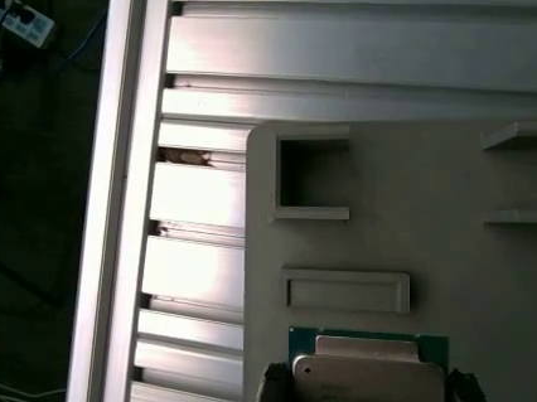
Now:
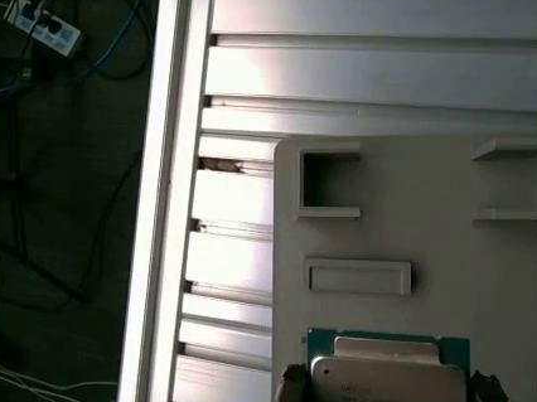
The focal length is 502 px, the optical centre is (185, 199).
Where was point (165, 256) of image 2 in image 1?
[119, 264]
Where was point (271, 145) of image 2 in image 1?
[243, 132]
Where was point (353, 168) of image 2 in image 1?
[341, 160]
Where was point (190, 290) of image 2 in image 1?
[149, 305]
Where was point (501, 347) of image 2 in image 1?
[517, 376]
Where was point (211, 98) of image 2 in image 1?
[174, 78]
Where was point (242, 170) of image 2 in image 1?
[210, 163]
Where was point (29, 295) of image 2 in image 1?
out of view
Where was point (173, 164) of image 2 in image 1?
[129, 155]
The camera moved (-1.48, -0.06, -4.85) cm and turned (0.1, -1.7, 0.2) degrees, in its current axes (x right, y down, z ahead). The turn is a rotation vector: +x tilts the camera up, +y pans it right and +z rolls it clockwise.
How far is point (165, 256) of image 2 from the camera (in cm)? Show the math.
In image 1: (119, 264)
Lens distortion: small
With the camera's turn undone = (119, 264) rotated by (-0.1, 1.7, -0.2) degrees = (134, 265)
Parallax in x = 134 - 165 = -31 px
Pixels from centre = 134 - 185 = -51 px
Depth = (focal length * move right - pixels from centre * move ahead) / parallax = (502 * (-1.48) - (-51) * (-4.85)) / (-31) = (-742.96 - 247.35) / (-31) = -990.31 / (-31) = 31.9 cm
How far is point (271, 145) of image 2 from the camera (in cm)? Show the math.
In image 1: (243, 132)
Lens distortion: small
With the camera's turn undone = (243, 132) rotated by (-0.1, 1.7, -0.2) degrees = (258, 132)
Parallax in x = 258 - 271 = -13 px
Pixels from centre = 258 - 185 = 73 px
Depth = (focal length * move right - pixels from centre * move ahead) / parallax = (502 * (-1.48) - 73 * (-4.85)) / (-13) = (-742.96 - (-354.05)) / (-13) = -388.91 / (-13) = 29.9 cm
